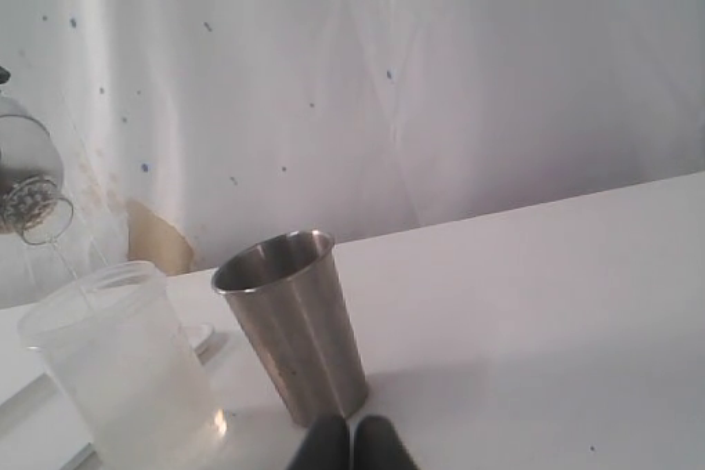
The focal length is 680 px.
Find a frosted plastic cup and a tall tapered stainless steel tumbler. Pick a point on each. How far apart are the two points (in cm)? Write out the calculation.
Frosted plastic cup: pixel (108, 337), depth ≈ 41.8 cm
Tall tapered stainless steel tumbler: pixel (279, 286), depth ≈ 41.6 cm
Difference in the image plane ≈ 10.9 cm
Depth difference = 41.8 - 41.6 = 0.2 cm
Total distance = √(difference in the image plane² + depth difference²) = √(10.9² + 0.2²) = 10.9 cm
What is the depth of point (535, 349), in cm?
48.3
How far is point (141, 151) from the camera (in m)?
0.868
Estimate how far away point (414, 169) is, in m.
0.791
